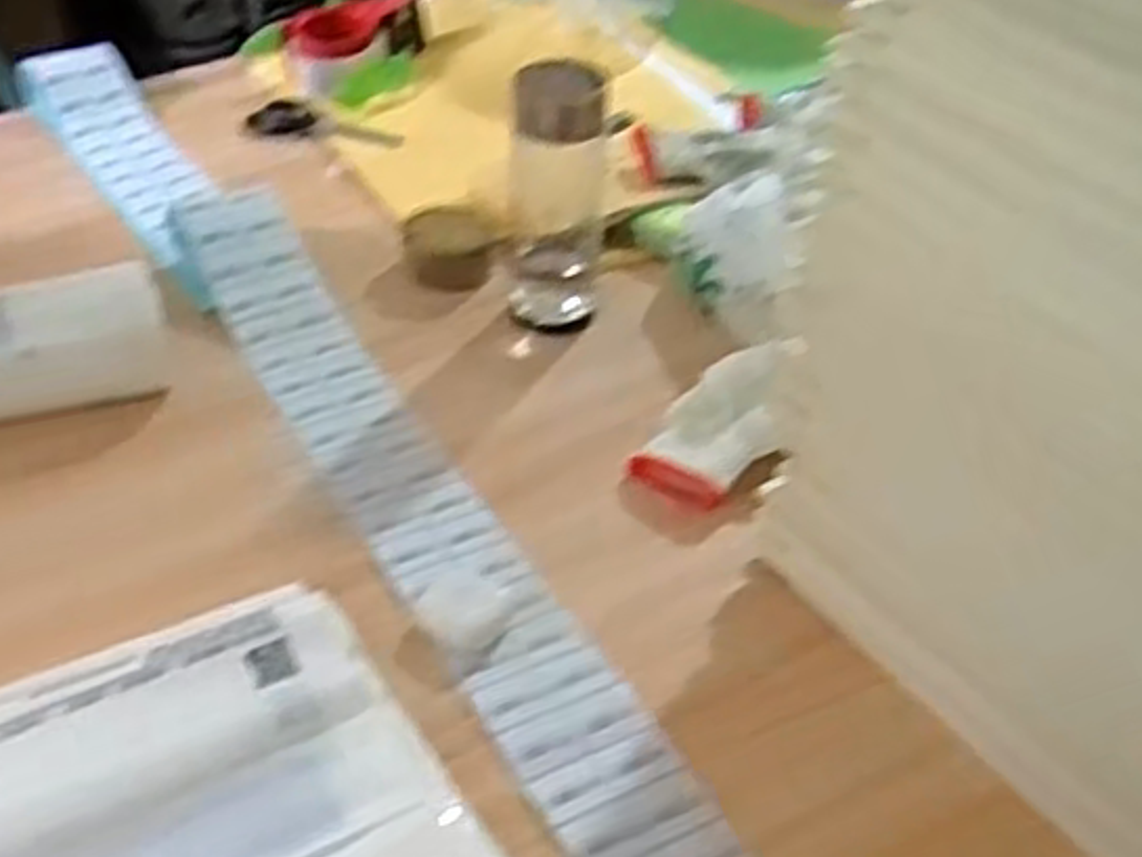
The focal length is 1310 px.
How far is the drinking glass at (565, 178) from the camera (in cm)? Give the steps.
Edge pixels: (560, 58), (553, 332)
Physical size across the line of sight ≈ 19.8 cm
Size in the image = sqrt((560 - 553)^2 + (332 - 58)^2) = 274 px
Distance = focal length * physical size / size in the image = 1310 * 19.8 / 274 = 94.7 cm
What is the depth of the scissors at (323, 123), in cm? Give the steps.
Edge pixels: (242, 124), (401, 135)
Physical size across the line of sight ≈ 14.9 cm
Size in the image = sqrt((401 - 242)^2 + (135 - 124)^2) = 159 px
Distance = focal length * physical size / size in the image = 1310 * 14.9 / 159 = 122.8 cm
